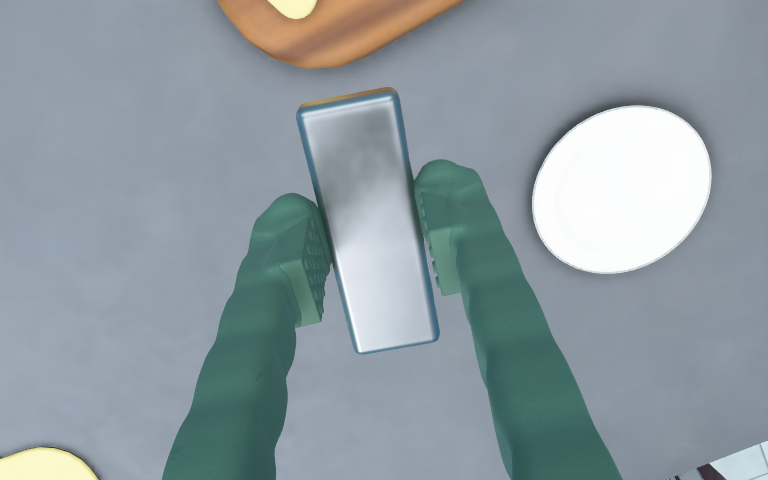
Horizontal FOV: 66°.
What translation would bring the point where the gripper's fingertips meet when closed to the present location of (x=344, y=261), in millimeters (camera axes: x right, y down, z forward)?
(-8, 12, 0)

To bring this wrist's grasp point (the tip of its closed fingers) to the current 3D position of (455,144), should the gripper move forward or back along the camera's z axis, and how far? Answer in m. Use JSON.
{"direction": "forward", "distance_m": 0.155}

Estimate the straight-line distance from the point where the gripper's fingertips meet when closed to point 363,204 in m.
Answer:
0.009

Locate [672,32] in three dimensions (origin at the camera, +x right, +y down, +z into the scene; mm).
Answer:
(148, -107, 306)

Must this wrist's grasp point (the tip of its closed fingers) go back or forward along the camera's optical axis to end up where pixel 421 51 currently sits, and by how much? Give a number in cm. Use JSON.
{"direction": "forward", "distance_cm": 13.4}

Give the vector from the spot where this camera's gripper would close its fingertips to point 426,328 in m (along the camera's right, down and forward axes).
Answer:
(0.017, 0.033, 0.010)

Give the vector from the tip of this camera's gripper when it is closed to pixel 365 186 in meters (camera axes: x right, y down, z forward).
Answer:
(-0.002, -0.009, -0.010)

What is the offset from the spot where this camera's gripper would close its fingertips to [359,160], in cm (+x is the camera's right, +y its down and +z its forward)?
(-0.3, -1.6, -1.3)

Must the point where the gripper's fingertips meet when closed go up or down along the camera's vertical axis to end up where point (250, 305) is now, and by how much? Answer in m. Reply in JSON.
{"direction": "down", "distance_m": 0.019}

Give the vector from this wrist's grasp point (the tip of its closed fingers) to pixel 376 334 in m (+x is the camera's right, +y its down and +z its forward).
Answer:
(0.001, 0.035, 0.010)

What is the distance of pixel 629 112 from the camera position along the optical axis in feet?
1.033

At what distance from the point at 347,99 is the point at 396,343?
0.250 ft

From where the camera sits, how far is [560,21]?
0.992 ft

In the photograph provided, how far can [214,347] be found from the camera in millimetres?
114

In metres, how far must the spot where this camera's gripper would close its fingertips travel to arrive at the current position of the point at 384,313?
0.029

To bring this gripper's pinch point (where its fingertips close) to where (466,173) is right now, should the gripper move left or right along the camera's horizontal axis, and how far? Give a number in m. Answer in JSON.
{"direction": "right", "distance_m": 0.026}

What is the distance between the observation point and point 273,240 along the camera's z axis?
156 millimetres

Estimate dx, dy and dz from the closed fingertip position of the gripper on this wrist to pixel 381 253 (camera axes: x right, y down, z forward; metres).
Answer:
(0.003, 0.010, -0.001)

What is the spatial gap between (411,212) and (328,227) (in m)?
0.024

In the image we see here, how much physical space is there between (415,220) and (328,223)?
0.97 inches
